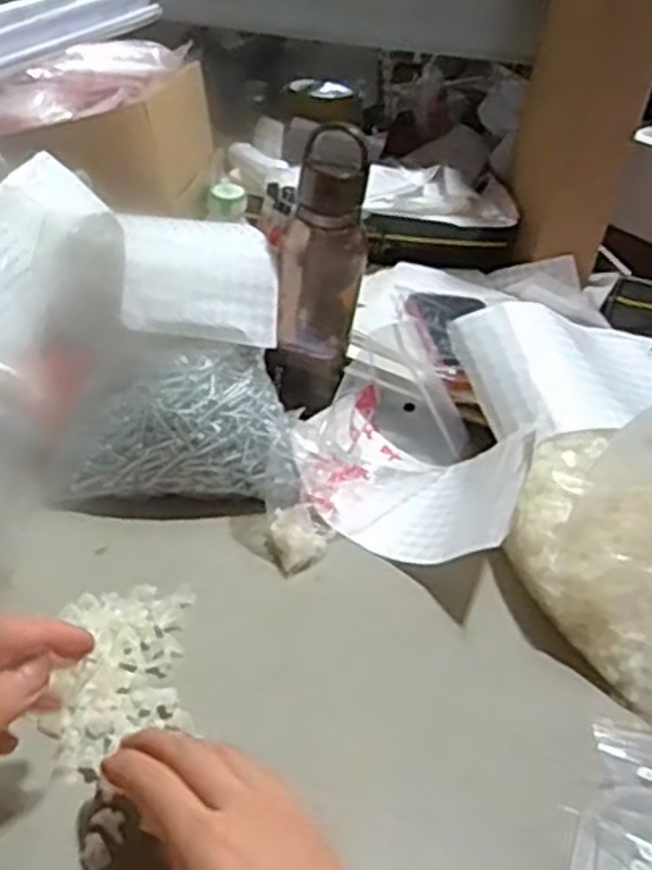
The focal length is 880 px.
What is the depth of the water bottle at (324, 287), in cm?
67.4
